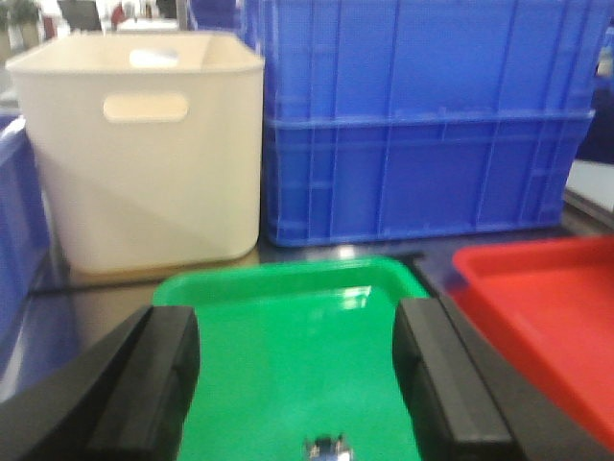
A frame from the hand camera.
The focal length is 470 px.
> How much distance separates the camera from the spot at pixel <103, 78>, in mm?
435
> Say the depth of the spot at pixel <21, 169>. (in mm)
481
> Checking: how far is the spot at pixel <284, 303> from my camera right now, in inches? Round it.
20
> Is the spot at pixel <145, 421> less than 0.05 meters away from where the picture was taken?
no
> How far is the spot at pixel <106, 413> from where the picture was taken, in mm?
79
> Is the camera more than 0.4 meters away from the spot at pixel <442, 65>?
yes
